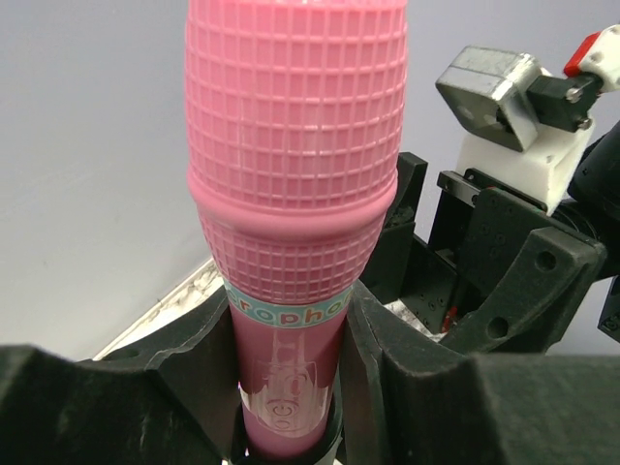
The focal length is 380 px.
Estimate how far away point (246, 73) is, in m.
0.060
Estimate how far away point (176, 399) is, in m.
0.066
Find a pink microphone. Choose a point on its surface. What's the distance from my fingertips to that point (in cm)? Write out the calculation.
Where the fingertips would meet: pixel (296, 285), depth ≈ 14.9 cm
Pink microphone: pixel (295, 81), depth ≈ 6.0 cm
Forward = object depth - fingertip depth = 6.0 - 14.9 = -8.9 cm
Right of the fingertips ≈ 0.4 cm
Down from the fingertips ≈ -4.3 cm
Straight-line distance = √(forward² + right² + down²) = √((-8.9)² + 0.4² + (-4.3)²) = 9.9 cm
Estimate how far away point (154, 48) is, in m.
0.401
